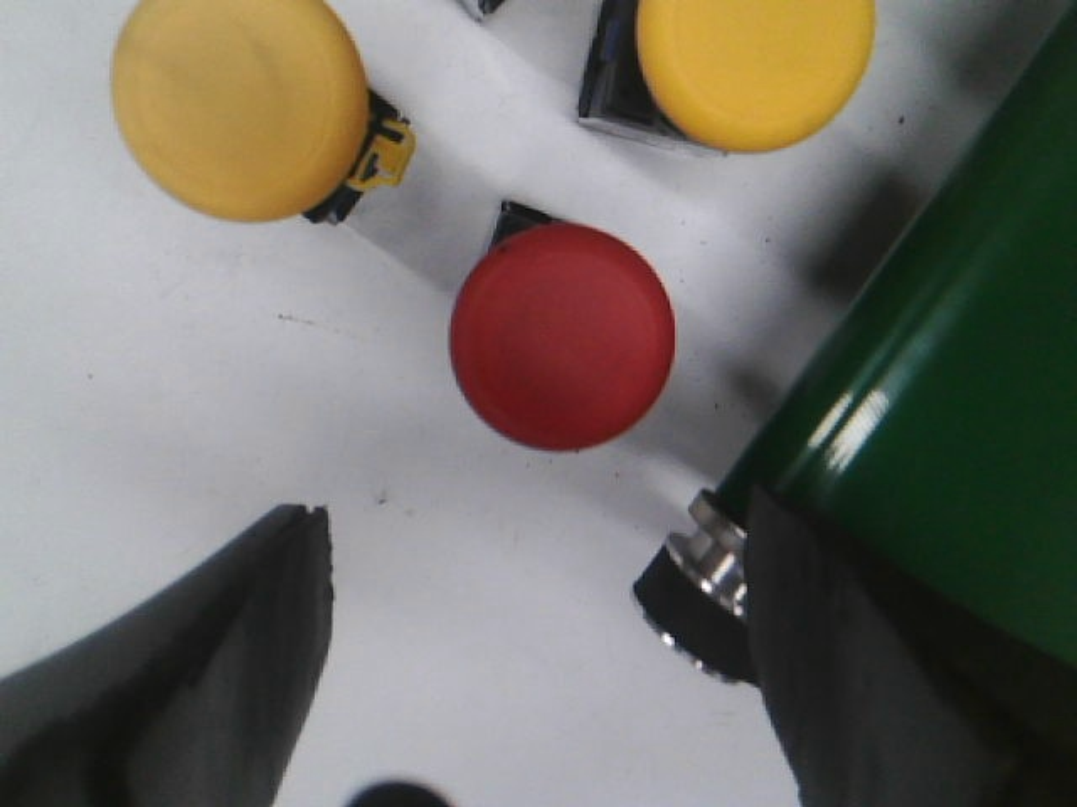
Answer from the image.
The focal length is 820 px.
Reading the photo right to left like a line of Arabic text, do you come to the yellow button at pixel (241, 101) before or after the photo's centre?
After
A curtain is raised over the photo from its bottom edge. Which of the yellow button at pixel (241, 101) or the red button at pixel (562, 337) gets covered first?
The red button
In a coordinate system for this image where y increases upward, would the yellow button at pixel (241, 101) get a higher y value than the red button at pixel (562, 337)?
Yes
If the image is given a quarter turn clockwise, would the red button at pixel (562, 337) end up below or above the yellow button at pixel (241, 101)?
Below
